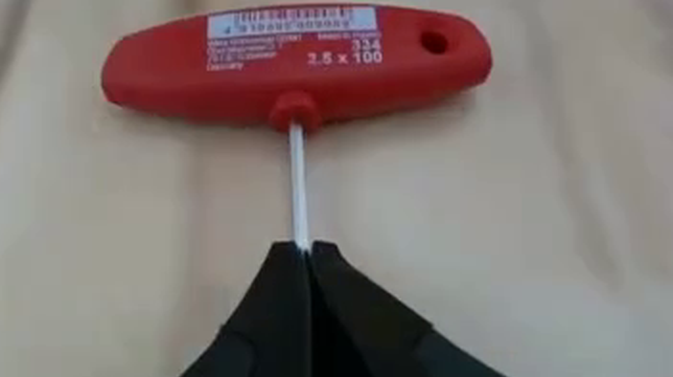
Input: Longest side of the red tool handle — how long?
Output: Somewhere around 70 millimetres.
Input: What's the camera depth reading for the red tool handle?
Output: Depth: 110 millimetres.
